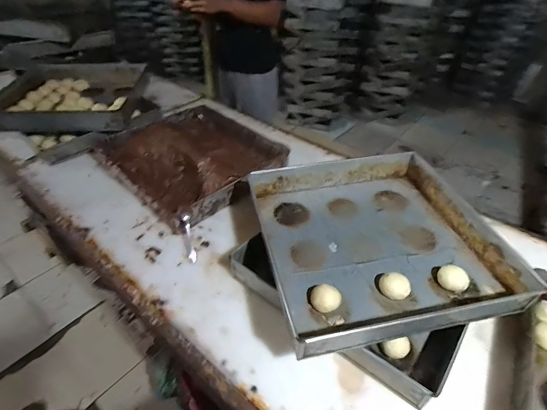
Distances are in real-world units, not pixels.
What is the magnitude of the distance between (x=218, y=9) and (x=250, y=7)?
221mm

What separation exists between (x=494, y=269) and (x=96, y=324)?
165.5 cm

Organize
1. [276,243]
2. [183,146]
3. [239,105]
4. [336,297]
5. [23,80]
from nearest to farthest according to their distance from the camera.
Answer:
1. [336,297]
2. [276,243]
3. [183,146]
4. [23,80]
5. [239,105]

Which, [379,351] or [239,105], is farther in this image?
[239,105]

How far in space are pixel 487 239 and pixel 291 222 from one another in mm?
373

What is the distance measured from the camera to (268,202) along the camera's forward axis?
77.2 centimetres

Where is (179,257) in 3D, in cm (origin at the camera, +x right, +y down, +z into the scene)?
(-20.8, 11.7, 73.3)

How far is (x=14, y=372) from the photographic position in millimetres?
1384

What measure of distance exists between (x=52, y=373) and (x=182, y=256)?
1.19 m

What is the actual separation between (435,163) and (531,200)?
0.63 metres

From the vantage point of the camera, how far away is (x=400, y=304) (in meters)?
0.57

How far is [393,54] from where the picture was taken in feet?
8.43

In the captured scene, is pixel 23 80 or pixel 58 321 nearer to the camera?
pixel 23 80

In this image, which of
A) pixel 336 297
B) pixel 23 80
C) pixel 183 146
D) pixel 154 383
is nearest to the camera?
pixel 336 297

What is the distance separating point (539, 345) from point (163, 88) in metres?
1.37

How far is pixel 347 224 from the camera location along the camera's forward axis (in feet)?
2.37

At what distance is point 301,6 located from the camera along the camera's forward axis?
216.3 centimetres

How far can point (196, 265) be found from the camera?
0.73 meters

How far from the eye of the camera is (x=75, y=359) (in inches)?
56.39

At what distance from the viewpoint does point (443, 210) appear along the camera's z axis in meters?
0.72

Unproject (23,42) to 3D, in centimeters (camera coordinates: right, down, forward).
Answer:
(-99.7, -64.8, 131.8)

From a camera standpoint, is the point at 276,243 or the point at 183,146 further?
the point at 183,146

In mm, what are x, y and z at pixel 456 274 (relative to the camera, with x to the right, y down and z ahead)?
(329, 125, 602)
